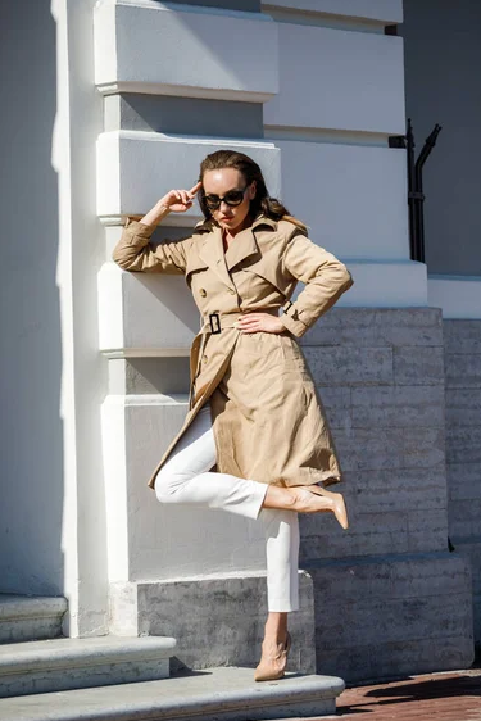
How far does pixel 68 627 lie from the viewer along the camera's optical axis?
924cm

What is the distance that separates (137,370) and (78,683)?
148cm

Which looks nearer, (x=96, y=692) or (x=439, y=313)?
(x=96, y=692)

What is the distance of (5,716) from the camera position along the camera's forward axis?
781 cm

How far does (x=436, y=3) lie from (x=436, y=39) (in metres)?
0.22

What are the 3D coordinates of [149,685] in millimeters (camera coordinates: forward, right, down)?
(8755, -364, 1298)

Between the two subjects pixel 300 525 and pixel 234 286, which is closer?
pixel 234 286

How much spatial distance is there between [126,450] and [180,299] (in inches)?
29.7

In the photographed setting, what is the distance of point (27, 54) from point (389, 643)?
352 centimetres

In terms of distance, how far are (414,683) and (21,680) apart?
9.03 ft

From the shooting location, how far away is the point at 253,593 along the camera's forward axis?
31.4 feet

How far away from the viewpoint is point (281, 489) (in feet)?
28.6

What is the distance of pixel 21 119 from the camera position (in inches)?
383

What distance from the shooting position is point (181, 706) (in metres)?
8.24

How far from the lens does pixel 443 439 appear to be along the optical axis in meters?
11.5

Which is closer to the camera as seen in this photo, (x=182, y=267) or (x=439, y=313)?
(x=182, y=267)

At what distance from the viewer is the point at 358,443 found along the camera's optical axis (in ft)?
36.5

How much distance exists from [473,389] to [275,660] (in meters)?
3.92

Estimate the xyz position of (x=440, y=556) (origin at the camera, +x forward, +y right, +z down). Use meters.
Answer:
(11.34, 1.03, 1.01)

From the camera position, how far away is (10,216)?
32.3 ft

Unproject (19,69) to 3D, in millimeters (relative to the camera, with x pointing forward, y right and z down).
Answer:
(9730, -978, -1288)
